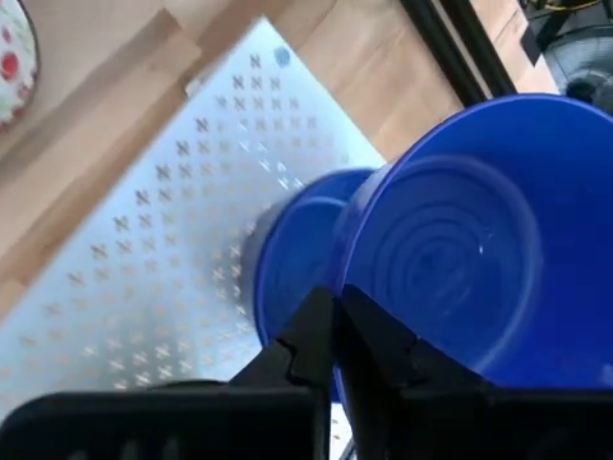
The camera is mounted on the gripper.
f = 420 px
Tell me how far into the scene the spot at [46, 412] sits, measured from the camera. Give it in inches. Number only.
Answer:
1.3
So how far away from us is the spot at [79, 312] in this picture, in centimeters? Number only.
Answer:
18.8
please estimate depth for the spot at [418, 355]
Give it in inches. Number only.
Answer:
2.6
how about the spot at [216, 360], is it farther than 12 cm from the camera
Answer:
yes
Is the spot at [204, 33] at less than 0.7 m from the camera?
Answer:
yes
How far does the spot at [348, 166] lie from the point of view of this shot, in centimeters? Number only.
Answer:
27.0
